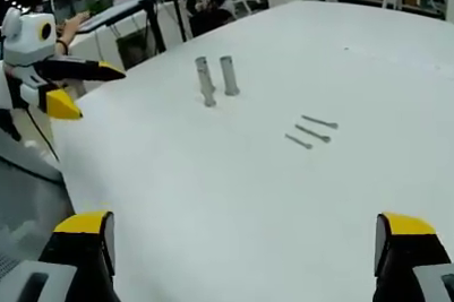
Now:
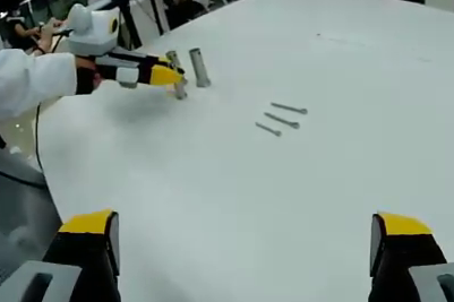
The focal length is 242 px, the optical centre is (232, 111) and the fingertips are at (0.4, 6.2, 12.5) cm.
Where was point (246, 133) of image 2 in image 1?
[274, 144]
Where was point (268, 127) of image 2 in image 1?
[299, 139]
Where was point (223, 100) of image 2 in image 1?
[252, 109]
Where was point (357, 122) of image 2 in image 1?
[384, 138]
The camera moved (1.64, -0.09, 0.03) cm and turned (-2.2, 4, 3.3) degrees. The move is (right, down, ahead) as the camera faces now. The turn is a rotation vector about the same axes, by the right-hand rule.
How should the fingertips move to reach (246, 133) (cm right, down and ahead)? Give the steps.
Match in image 1: (274, 144)
Lens distortion: too large to triangulate
Estimated depth ≈ 29.2 cm
Right of the camera = (x - centre x) × depth / focal length = (246 - 232) × 29.2 / 242 = 1.7 cm
Down from the camera = (y - centre y) × depth / focal length = (133 - 111) × 29.2 / 242 = 2.7 cm
Offset = (right, down, depth) - fingertips = (1.7, 2.7, 29.2) - (0.4, 6.2, 12.5) = (1.3, -3.5, 16.7) cm
Would the fingertips close on that exact spot? no
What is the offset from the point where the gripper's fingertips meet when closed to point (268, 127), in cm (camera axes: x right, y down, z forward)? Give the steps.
Match in image 1: (299, 139)
Lens distortion: too large to triangulate
Estimated depth ≈ 29.4 cm
Right of the camera = (x - centre x) × depth / focal length = (268 - 232) × 29.4 / 242 = 4.4 cm
Down from the camera = (y - centre y) × depth / focal length = (127 - 111) × 29.4 / 242 = 1.9 cm
Offset = (right, down, depth) - fingertips = (4.4, 1.9, 29.4) - (0.4, 6.2, 12.5) = (4.0, -4.3, 16.9) cm
Would the fingertips close on that exact spot? no
